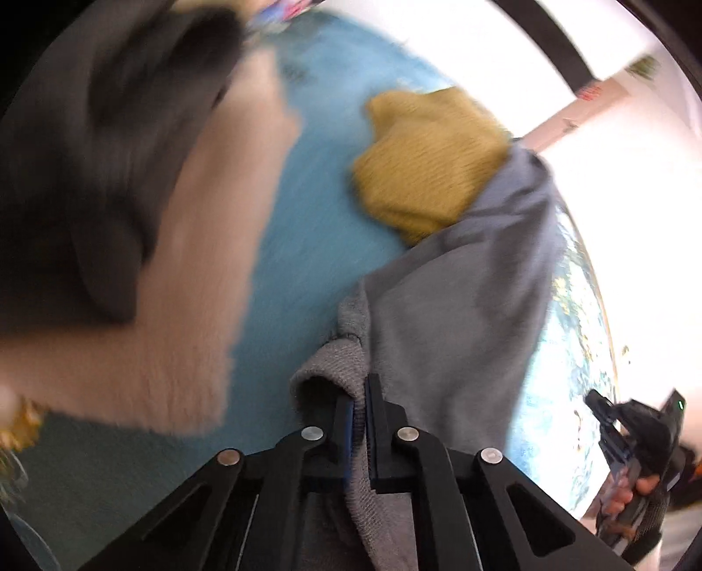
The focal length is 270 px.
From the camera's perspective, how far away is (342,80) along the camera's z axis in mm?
395

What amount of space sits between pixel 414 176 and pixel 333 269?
0.153 metres

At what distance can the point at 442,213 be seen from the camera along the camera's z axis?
28.2 centimetres

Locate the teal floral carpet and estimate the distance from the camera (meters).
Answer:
(303, 272), 0.228 meters

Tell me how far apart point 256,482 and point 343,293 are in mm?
192

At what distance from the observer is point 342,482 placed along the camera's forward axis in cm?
6.4

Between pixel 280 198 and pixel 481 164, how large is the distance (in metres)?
0.264

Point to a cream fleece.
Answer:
(189, 281)

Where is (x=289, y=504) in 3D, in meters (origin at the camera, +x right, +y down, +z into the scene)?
(-0.015, 0.046, 0.048)

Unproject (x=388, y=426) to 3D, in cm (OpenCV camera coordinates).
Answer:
(1.2, 4.1, 8.4)

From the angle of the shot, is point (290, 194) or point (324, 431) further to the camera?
point (290, 194)

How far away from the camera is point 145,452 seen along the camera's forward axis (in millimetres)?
120

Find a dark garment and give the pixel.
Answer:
(88, 167)

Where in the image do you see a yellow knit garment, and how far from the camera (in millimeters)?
(426,162), 293 millimeters

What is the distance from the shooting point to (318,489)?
0.215 ft

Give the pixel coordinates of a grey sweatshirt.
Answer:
[461,307]

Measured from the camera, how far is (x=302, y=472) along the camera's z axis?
0.062 metres

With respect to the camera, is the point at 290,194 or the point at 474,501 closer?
the point at 474,501

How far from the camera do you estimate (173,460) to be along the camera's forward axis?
129mm

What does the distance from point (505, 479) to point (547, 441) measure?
483 millimetres

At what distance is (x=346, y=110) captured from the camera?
0.356 m
